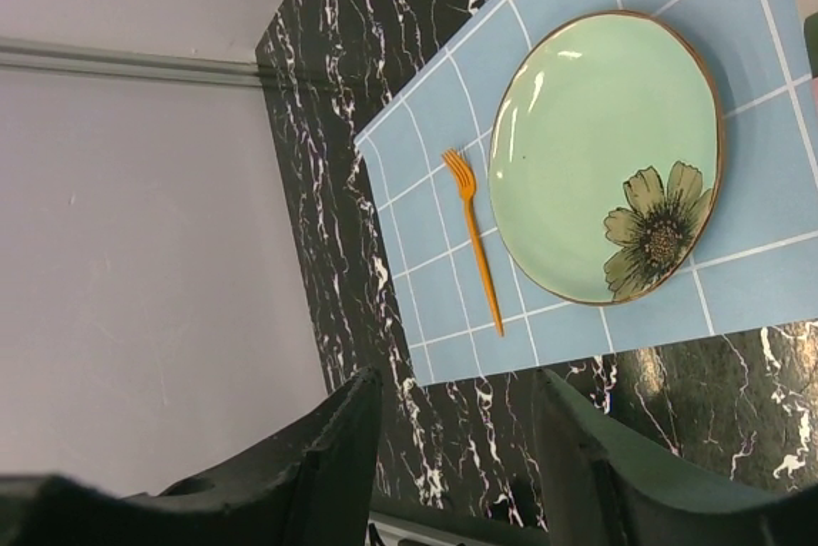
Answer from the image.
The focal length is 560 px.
Want the pale green flower-printed plate @ 606,168 closer to the image centre? Push it from which side, right or left?
A. left
B. right
=> B
Would turning the camera to the left make the pale green flower-printed plate @ 606,168 drift toward the edge of the frame?
A. yes
B. no
=> A
